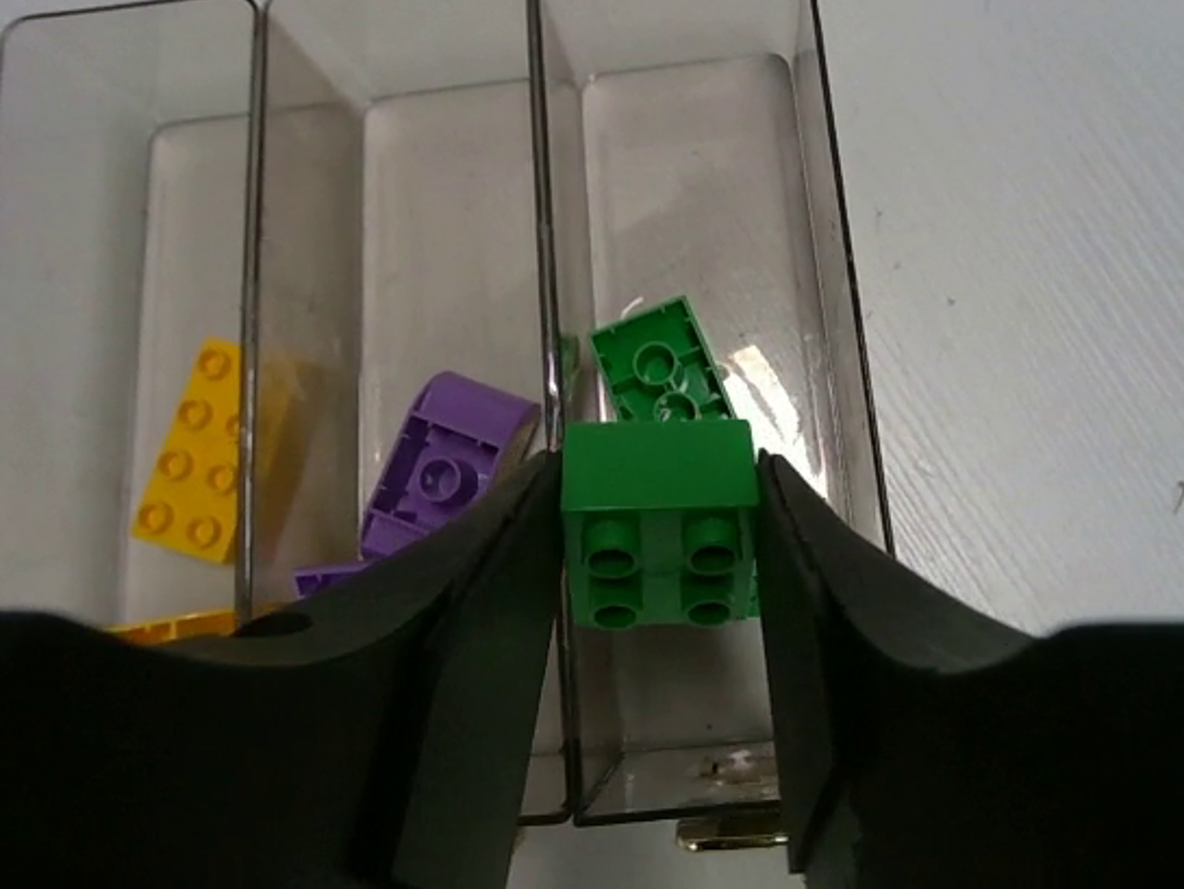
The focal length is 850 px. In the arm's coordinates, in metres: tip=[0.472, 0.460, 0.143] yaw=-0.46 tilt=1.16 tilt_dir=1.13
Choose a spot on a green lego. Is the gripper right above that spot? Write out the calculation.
Green lego: at (661, 520)
Where the gripper would land: (659, 475)
Error right in the image ≈ 0.001 m
Error up in the image ≈ -0.009 m
Image right, in the arm's axes = (cos(yaw), sin(yaw)) = (cos(-0.46), sin(-0.46)) = (0.896, -0.444)
Image up, in the arm's axes = (-sin(yaw), cos(yaw)) = (0.444, 0.896)
Move = error right × image right + error up × image up = 0.001 × (0.896, -0.444) + (-0.009) × (0.444, 0.896) = (-0.003, -0.009) m
New position = tip + move = (0.472, 0.460) + (-0.003, -0.009) = (0.469, 0.451) m
Distance to move = √((-0.003)² + (-0.009)²) = 0.009 m
Lined up (within 0.02 m)? 0.009 < 0.02, so yes
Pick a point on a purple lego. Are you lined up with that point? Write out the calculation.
Purple lego: at (446, 466)
Where the gripper would land: (659, 475)
Error right in the image ≈ -0.073 m
Error up in the image ≈ 0.019 m
Image right, in the arm's axes = (cos(yaw), sin(yaw)) = (cos(-0.46), sin(-0.46)) = (0.896, -0.444)
Image up, in the arm's axes = (-sin(yaw), cos(yaw)) = (0.444, 0.896)
Move = error right × image right + error up × image up = -0.073 × (0.896, -0.444) + 0.019 × (0.444, 0.896) = (-0.057, 0.049) m
New position = tip + move = (0.472, 0.460) + (-0.057, 0.049) = (0.415, 0.509) m
Distance to move = √((-0.057)² + 0.049²) = 0.075 m
Lined up (within 0.02 m)? 0.075 ≥ 0.02, so no
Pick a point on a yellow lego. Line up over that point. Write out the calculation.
Yellow lego: at (192, 448)
Where the gripper would land: (659, 475)
Error right in the image ≈ -0.152 m
Error up in the image ≈ 0.023 m
Image right, in the arm's axes = (cos(yaw), sin(yaw)) = (cos(-0.46), sin(-0.46)) = (0.896, -0.444)
Image up, in the arm's axes = (-sin(yaw), cos(yaw)) = (0.444, 0.896)
Move = error right × image right + error up × image up = -0.152 × (0.896, -0.444) + 0.023 × (0.444, 0.896) = (-0.126, 0.088) m
New position = tip + move = (0.472, 0.460) + (-0.126, 0.088) = (0.346, 0.548) m
Distance to move = √((-0.126)² + 0.088²) = 0.154 m
Lined up already (within 0.02 m)? 0.154 ≥ 0.02, so no
